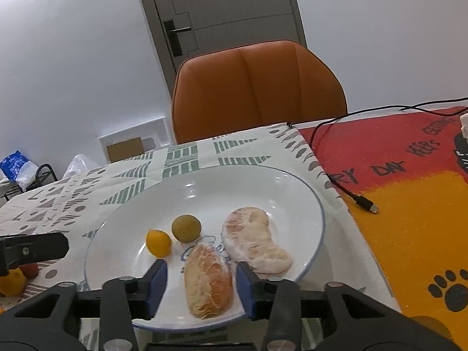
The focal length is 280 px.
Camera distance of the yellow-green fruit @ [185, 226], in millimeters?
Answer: ~263 millimeters
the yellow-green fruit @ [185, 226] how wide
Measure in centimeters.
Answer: ~2.8 centimeters
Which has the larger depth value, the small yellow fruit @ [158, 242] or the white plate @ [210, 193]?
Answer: the white plate
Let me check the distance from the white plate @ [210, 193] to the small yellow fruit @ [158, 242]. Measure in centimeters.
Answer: ~8.8 centimeters
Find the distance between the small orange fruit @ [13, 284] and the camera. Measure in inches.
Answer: ~10.1 inches
